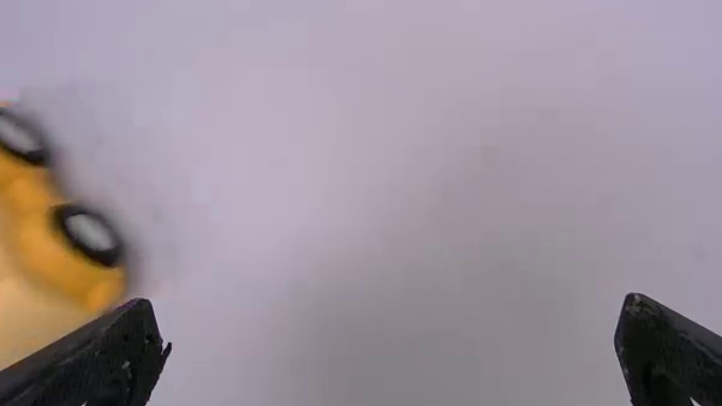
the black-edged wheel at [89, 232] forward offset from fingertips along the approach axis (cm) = 6.0
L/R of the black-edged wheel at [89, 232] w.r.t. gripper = left
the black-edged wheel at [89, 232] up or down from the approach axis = down
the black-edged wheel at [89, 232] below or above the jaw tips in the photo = above
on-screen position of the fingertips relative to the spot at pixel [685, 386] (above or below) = above
